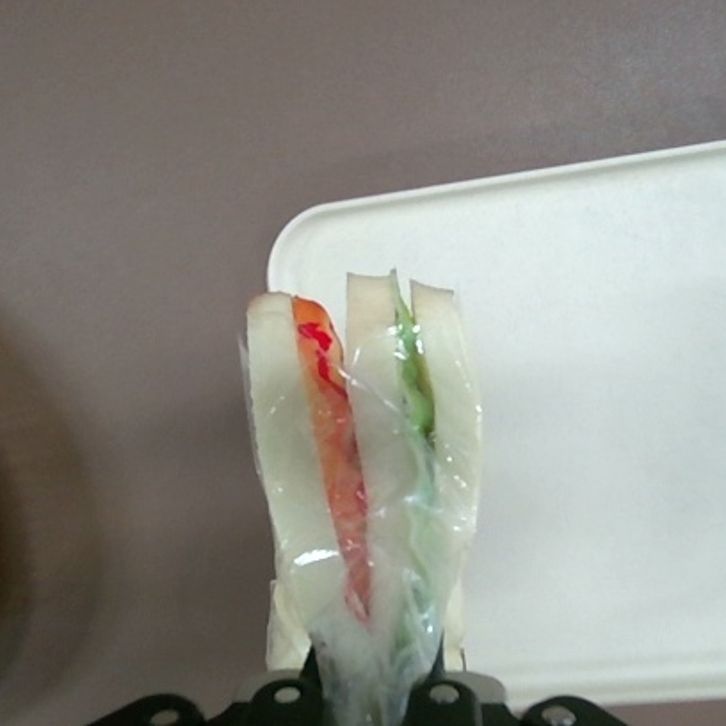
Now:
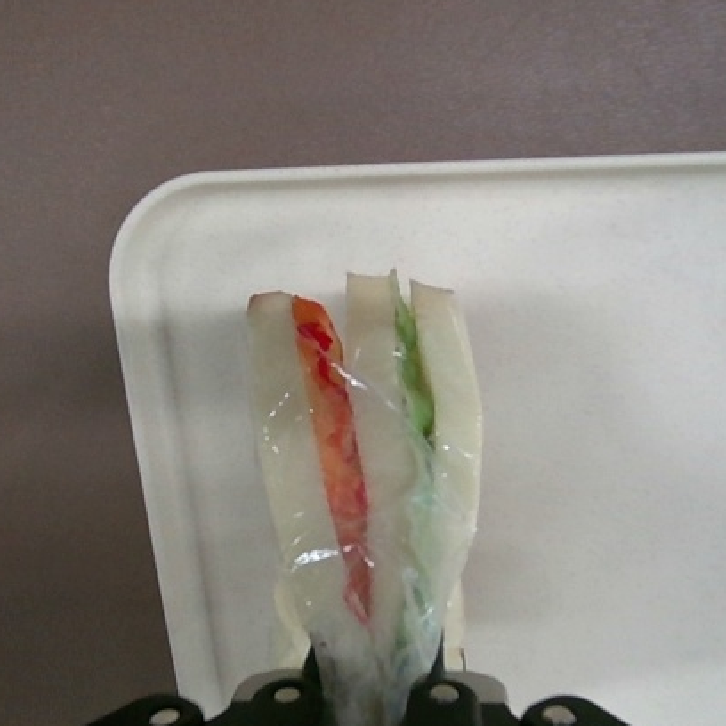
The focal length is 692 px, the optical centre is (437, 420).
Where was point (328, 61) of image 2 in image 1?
[393, 126]
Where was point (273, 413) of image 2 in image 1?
moved
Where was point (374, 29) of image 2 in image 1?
[420, 103]
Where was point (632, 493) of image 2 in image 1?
[625, 392]
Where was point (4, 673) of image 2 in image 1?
[201, 566]
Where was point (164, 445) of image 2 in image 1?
hidden
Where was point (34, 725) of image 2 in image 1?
[222, 604]
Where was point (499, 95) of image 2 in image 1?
[503, 134]
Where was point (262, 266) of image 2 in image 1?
[360, 261]
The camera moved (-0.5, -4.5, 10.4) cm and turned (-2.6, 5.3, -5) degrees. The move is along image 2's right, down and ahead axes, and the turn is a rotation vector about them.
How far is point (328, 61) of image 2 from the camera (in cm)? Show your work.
Match in image 1: (393, 126)
Lens distortion: small
Corrected for the turn = (393, 126) rotated by (2.6, -5.3, 5) degrees = (355, 80)
Parallax in x = 355 − 328 = 27 px
Pixels from centre = 355 − 437 = -82 px
Depth = (focal length × move right − pixels from centre × move ahead) ÷ parallax = (692 × (-0.5) − (-82) × 10.4) ÷ 27 = (-346 − (-852.8)) ÷ 27 = 506.8 ÷ 27 = 18.8 cm
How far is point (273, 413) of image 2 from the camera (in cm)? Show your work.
Match in image 1: it moved, so can't triangulate
Estimated depth ≈ 14.7 cm
